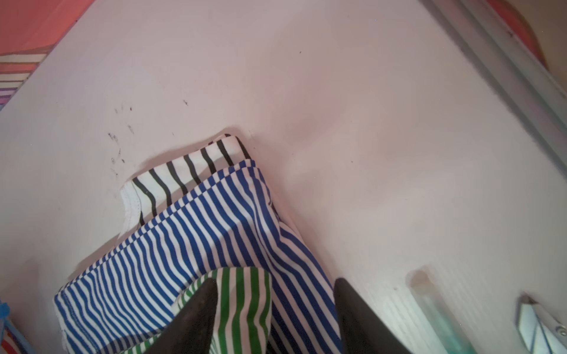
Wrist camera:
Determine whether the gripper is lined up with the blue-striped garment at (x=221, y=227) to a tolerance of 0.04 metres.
No
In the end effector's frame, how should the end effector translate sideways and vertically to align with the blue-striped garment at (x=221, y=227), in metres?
left: 0.045 and down: 0.021
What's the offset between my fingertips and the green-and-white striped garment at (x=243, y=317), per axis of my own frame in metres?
left: 0.021, down: 0.044 and forward: 0.013
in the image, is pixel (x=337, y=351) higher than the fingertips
No
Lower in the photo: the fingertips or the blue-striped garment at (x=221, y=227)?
The fingertips
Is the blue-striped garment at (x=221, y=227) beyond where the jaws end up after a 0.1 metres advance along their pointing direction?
No
